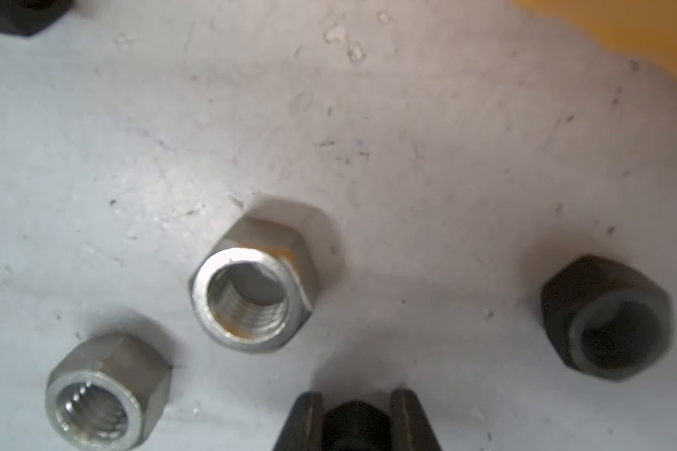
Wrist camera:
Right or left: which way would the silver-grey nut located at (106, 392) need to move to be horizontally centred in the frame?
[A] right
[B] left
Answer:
A
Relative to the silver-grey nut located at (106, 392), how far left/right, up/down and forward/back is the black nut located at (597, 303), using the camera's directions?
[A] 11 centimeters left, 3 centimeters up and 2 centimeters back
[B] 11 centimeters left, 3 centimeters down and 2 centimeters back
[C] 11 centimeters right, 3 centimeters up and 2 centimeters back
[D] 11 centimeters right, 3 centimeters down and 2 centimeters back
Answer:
C
